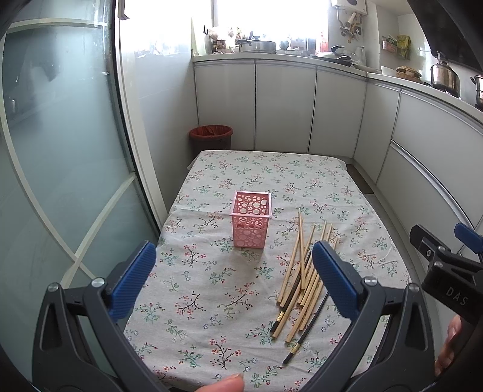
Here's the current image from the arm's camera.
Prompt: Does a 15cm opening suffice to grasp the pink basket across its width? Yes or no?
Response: yes

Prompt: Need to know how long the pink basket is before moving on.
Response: 11.8cm

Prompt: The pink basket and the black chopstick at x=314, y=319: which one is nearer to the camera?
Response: the black chopstick

